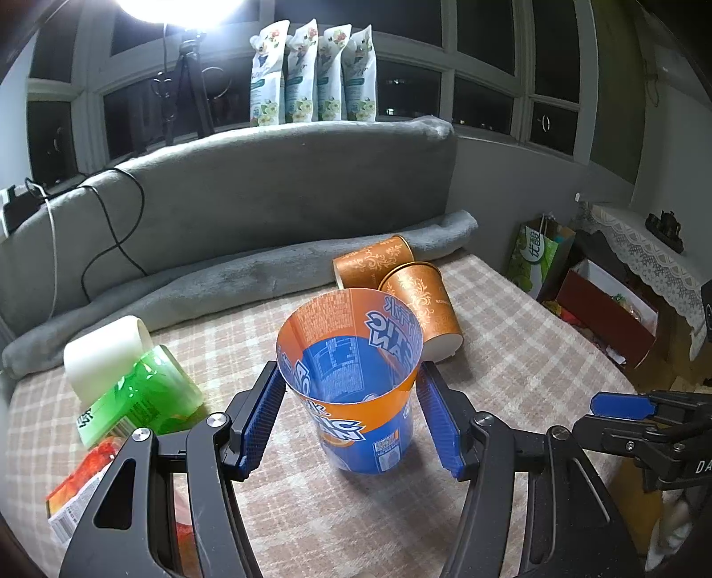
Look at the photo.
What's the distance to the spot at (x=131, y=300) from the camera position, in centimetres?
around 26.3 centimetres
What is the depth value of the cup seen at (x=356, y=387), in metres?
around 0.157 metres
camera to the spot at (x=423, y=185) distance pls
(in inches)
around 15.8 inches
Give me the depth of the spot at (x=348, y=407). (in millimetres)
around 92 millimetres
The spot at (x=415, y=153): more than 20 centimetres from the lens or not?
yes
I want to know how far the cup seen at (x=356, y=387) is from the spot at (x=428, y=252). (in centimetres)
around 27.2 centimetres
